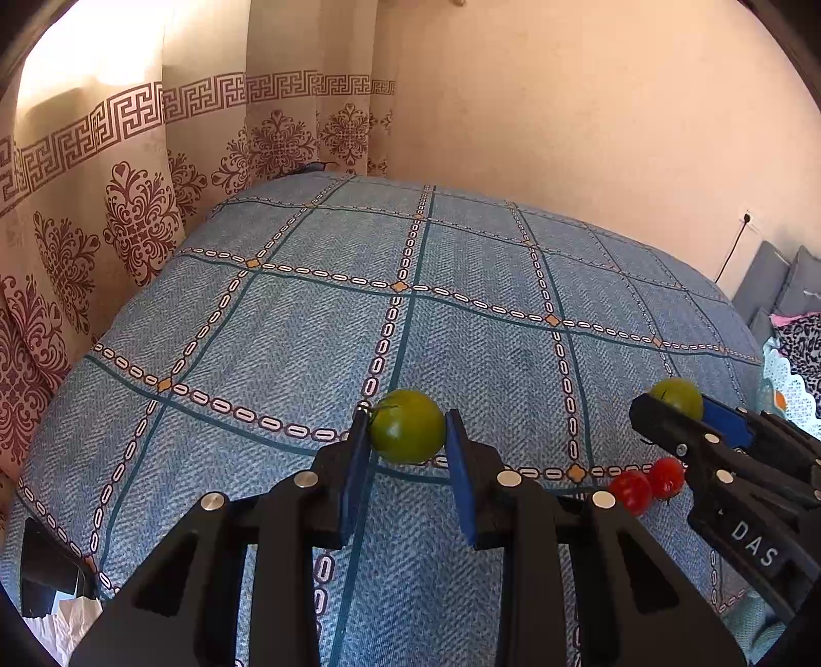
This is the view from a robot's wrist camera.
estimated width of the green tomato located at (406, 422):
0.03 meters.
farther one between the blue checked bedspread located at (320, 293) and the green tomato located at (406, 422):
The blue checked bedspread.
